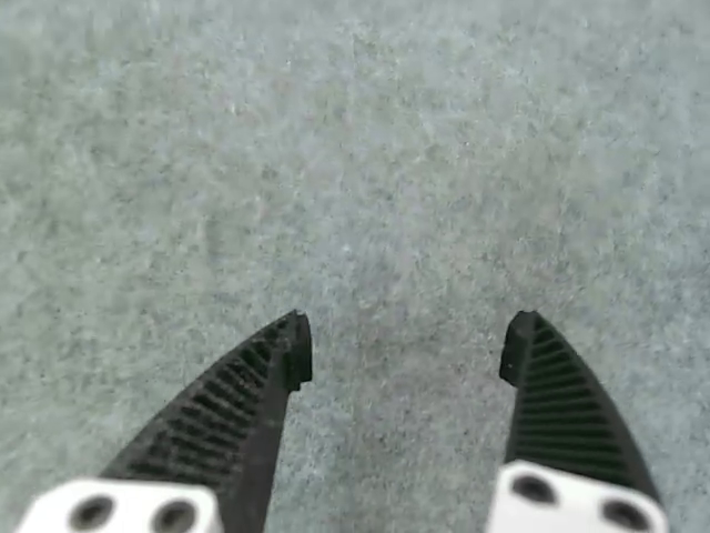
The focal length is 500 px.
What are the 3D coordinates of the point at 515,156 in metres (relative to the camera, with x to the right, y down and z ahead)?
(0.067, -0.042, 0.202)

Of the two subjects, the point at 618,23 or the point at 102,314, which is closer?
the point at 102,314

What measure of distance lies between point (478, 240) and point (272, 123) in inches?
3.46

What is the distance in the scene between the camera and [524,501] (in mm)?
70

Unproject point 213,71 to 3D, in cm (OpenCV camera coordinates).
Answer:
(-4.8, -6.8, 18.2)

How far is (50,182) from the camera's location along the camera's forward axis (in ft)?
0.529

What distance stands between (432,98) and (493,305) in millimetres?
84

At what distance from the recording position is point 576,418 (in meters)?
0.087

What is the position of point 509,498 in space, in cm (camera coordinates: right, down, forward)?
(2.2, 3.3, 7.0)

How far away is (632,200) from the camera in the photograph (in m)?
0.210

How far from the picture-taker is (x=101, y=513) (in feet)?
0.237

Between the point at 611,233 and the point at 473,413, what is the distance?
0.094 metres

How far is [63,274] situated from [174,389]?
49 millimetres

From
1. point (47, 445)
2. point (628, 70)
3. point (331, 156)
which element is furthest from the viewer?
point (628, 70)

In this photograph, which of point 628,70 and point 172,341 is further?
point 628,70

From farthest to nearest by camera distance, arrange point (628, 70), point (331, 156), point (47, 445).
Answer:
point (628, 70) → point (331, 156) → point (47, 445)

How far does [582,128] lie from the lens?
0.698 feet

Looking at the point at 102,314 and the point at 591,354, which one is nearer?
the point at 102,314

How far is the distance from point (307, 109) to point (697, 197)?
6.73 inches

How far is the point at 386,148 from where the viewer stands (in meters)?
0.191

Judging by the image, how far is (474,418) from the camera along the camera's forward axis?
17.6cm

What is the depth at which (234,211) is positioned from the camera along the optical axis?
173 millimetres

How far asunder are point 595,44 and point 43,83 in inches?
8.69
